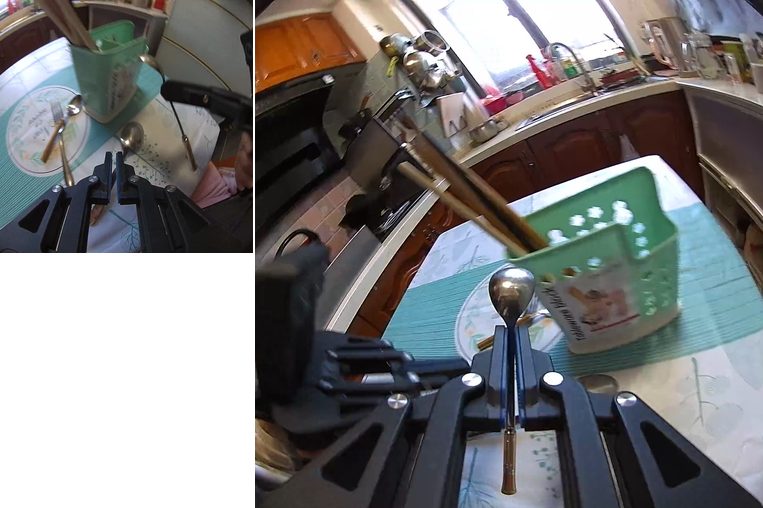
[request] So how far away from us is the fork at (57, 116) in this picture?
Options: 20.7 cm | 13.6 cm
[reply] 20.7 cm
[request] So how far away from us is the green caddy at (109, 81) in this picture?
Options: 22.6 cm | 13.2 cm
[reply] 13.2 cm
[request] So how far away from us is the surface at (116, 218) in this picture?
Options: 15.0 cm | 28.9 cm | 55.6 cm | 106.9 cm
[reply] 15.0 cm
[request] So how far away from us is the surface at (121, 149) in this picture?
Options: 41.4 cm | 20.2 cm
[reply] 20.2 cm
